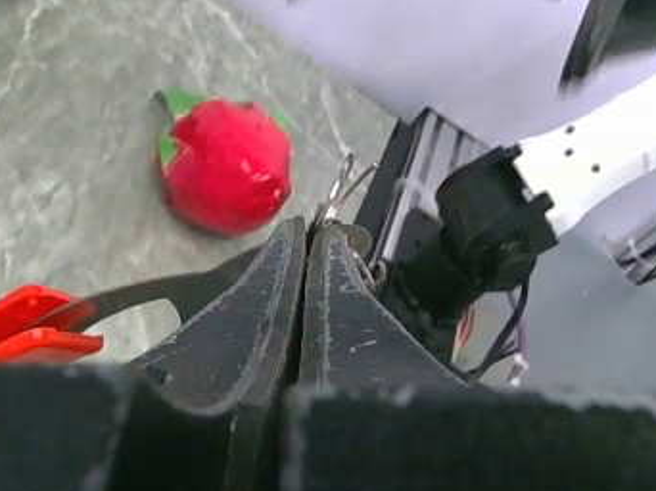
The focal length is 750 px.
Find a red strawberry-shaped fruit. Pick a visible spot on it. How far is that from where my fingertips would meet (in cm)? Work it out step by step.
Where the fingertips would meet: at (312, 242), depth ≈ 14.9 cm
Red strawberry-shaped fruit: at (223, 156), depth ≈ 49.7 cm
Ahead = object depth - fingertip depth = 49.7 - 14.9 = 34.8 cm
Right of the fingertips ≈ -7.3 cm
Down from the fingertips ≈ -1.5 cm
Straight-line distance = sqrt(ahead^2 + right^2 + down^2) = sqrt(34.8^2 + (-7.3)^2 + (-1.5)^2) = 35.6 cm
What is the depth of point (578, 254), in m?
0.835
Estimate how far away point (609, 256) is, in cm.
87.1
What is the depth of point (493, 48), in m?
0.817
